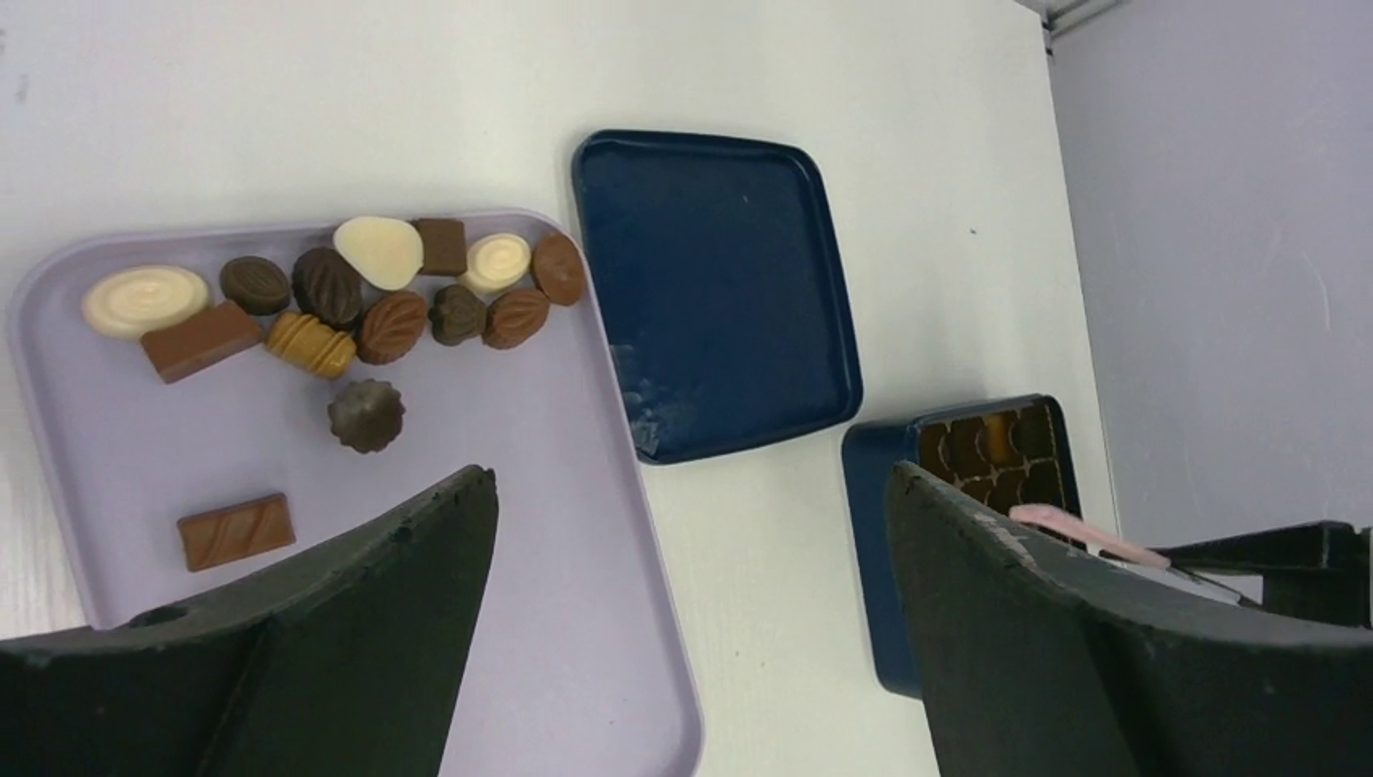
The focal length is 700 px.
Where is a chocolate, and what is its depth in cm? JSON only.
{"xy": [245, 530], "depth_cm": 25.9}
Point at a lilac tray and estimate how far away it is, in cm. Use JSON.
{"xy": [159, 452], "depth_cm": 25.6}
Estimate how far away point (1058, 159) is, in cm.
69.5
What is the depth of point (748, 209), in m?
0.444
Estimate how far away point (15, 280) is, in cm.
24.2
